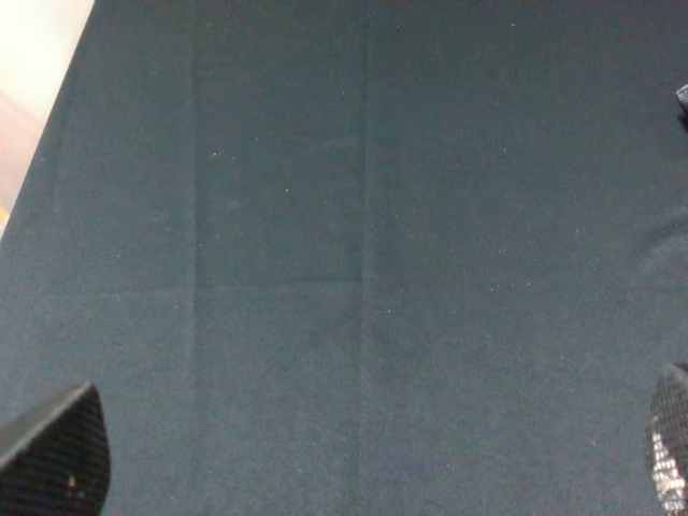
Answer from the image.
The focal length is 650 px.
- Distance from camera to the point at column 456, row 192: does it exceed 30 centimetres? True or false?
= true
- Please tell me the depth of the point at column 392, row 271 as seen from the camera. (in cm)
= 40.2
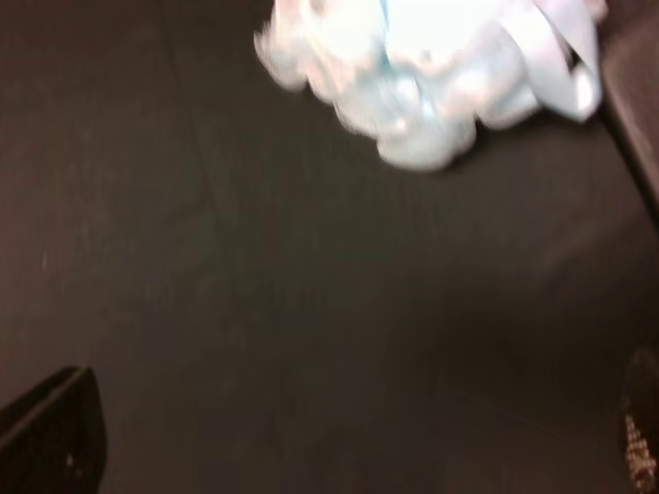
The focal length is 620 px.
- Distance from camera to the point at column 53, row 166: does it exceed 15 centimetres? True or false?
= true
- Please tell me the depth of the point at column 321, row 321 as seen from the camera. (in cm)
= 36.9
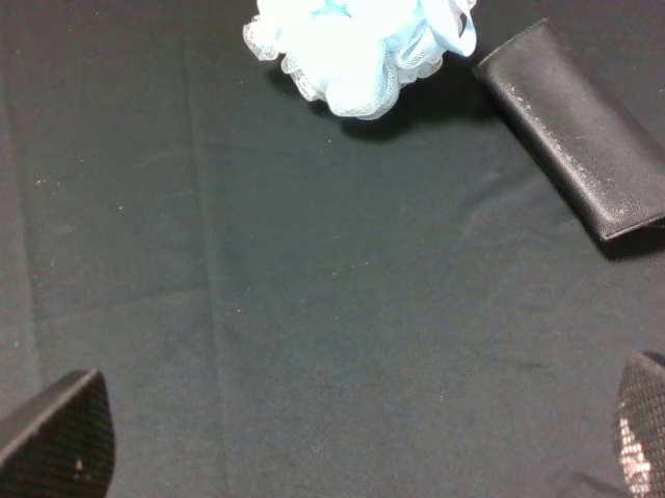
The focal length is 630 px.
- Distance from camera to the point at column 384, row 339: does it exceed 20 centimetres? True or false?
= true
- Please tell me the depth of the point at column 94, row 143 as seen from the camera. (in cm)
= 45.1
